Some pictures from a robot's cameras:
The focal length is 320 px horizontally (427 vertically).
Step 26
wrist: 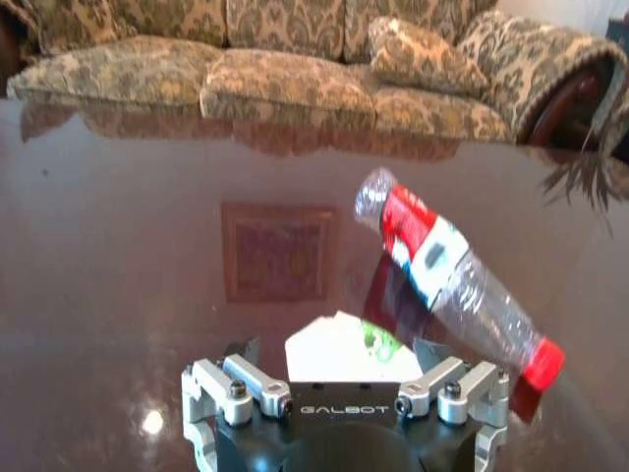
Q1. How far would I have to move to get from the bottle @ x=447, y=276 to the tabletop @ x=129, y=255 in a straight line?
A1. 333 mm.

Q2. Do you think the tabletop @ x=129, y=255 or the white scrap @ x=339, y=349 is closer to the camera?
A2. The white scrap.

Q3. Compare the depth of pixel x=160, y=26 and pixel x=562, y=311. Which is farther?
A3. Pixel x=160, y=26.

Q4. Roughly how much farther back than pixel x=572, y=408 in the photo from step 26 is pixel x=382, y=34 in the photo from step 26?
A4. 1026 mm.

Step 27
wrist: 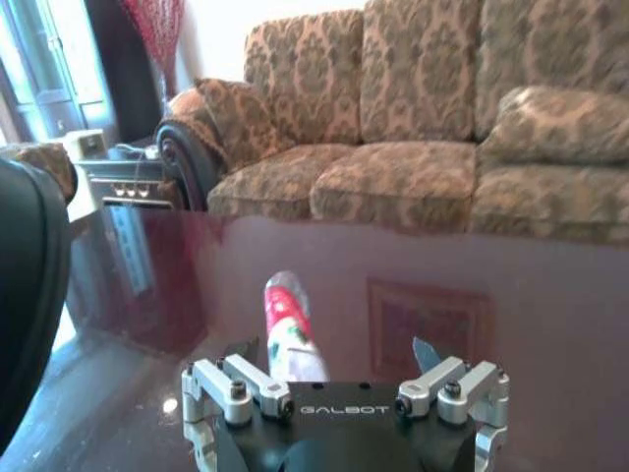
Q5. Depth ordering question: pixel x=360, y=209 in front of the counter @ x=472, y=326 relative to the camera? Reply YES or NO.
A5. NO.

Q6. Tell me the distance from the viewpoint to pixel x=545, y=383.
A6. 355 mm.

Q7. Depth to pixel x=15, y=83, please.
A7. 2888 mm.

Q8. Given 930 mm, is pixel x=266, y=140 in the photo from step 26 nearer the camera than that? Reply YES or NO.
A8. YES.

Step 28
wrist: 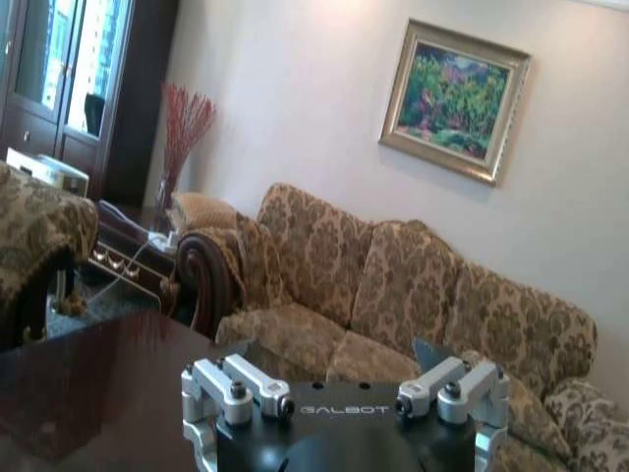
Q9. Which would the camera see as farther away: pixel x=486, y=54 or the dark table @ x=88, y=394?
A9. Pixel x=486, y=54.

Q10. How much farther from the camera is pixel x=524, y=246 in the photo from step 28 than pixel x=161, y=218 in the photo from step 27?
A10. 1083 mm.

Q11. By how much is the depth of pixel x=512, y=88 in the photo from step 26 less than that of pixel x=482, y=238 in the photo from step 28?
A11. 956 mm.

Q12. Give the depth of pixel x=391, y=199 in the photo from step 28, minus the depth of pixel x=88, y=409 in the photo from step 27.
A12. 1862 mm.

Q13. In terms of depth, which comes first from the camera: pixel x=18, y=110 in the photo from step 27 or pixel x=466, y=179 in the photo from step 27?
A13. Pixel x=466, y=179 in the photo from step 27.

